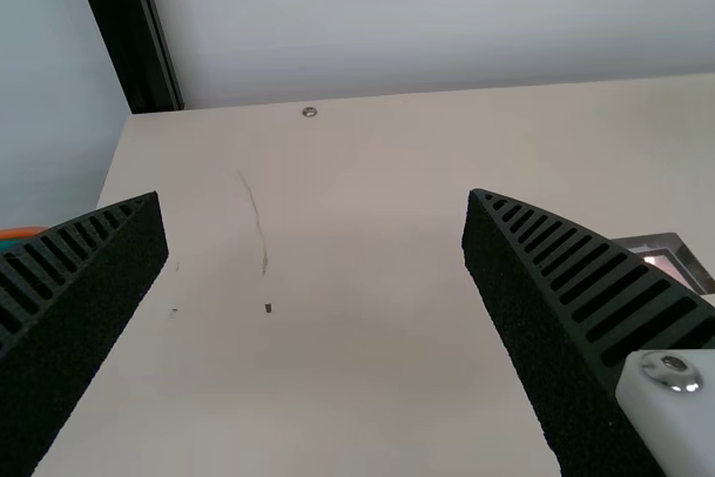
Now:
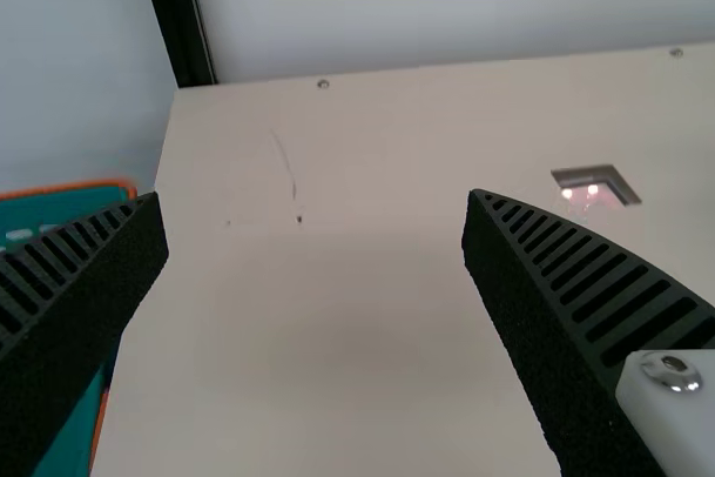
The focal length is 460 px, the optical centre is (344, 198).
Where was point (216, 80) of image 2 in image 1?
[179, 105]
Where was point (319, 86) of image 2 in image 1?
[304, 114]
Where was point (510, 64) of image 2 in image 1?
[531, 91]
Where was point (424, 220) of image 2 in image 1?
[434, 308]
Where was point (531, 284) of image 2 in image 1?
on the gripper
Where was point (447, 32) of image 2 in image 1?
[457, 52]
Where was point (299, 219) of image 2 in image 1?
[270, 304]
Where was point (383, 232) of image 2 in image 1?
[379, 326]
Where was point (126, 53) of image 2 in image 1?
[69, 73]
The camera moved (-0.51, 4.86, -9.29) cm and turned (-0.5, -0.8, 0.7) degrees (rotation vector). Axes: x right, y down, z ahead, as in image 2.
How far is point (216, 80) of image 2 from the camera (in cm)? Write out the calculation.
In image 1: (179, 105)
Lens distortion: small
Corrected for the turn = (179, 105) rotated by (0.5, 0.8, -0.7) degrees = (185, 103)
Disparity in x = 185 - 216 = -31 px
Pixels from centre = 185 - 344 = -159 px
Depth = (focal length * move right - pixels from centre * move ahead) / disparity = (460 * (-0.51) - (-159) * (-9.29)) / (-31) = (-234.6 - 1477.11) / (-31) = -1711.71 / (-31) = 55.2 cm
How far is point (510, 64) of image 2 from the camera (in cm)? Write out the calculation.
In image 1: (531, 91)
Lens distortion: small
Corrected for the turn = (531, 91) rotated by (0.5, 0.8, -0.7) degrees = (538, 84)
Disparity in x = 538 - 510 = 28 px
Pixels from centre = 538 - 344 = 194 px
Depth = (focal length * move right - pixels from centre * move ahead) / disparity = (460 * (-0.51) - 194 * (-9.29)) / 28 = (-234.6 - (-1802.26)) / 28 = 1567.66 / 28 = 56.0 cm
